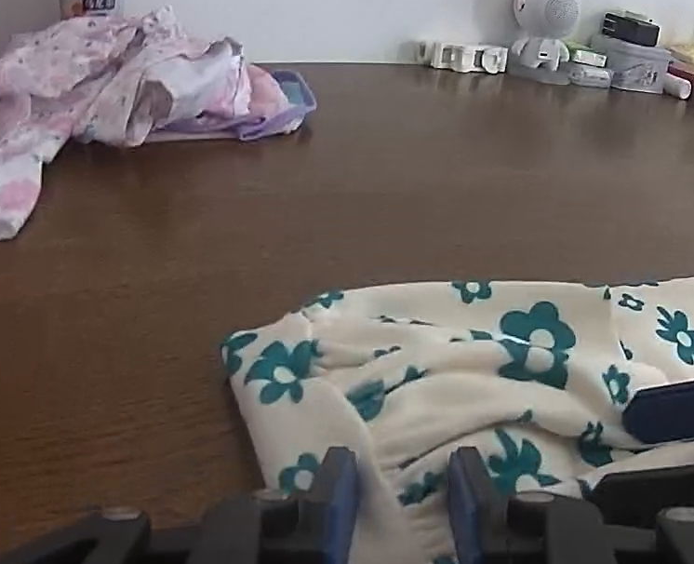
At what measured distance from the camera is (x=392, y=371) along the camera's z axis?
7.82 inches

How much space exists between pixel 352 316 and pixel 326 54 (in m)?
0.60

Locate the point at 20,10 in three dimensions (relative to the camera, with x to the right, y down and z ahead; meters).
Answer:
(-0.330, -0.270, 0.598)

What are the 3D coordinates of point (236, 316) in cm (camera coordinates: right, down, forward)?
(-4.5, 1.4, 27.9)

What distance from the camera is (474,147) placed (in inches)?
20.38

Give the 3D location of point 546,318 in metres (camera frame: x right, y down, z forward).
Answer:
(0.075, 0.014, 0.254)

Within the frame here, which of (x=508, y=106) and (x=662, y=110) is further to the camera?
(x=662, y=110)

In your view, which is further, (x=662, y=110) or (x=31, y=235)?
(x=662, y=110)

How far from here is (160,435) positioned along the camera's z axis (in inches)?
8.43

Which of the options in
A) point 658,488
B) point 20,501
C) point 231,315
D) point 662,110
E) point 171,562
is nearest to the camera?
point 171,562

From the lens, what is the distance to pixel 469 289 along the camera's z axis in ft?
0.84

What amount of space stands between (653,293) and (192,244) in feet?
0.72

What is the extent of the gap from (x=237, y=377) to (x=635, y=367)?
15.0cm

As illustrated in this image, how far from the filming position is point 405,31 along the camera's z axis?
30.83 inches

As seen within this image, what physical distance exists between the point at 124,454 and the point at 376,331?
0.09 m

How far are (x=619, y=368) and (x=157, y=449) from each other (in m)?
0.16

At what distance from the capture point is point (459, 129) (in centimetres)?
55.4

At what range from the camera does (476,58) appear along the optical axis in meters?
0.79

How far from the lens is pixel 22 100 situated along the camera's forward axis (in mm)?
399

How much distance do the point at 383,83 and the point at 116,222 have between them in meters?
0.41

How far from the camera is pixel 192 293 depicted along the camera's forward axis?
0.29 meters

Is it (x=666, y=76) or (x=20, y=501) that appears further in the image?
(x=666, y=76)

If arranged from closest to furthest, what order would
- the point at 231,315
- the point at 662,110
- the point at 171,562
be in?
the point at 171,562 < the point at 231,315 < the point at 662,110
